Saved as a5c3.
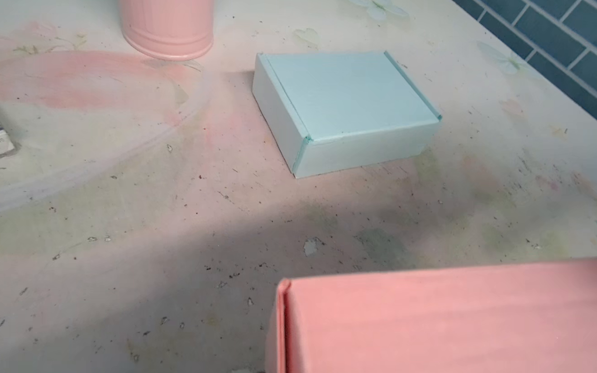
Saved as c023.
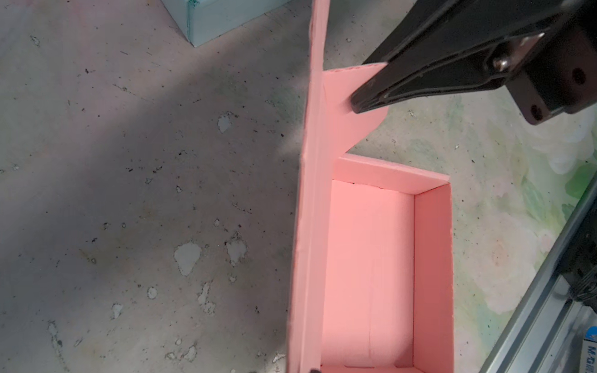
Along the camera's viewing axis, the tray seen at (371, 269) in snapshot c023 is 25.9 centimetres out.
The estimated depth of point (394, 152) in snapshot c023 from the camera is 29.5 centimetres.
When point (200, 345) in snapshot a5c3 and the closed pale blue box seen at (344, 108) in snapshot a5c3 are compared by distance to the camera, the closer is point (200, 345) in snapshot a5c3.
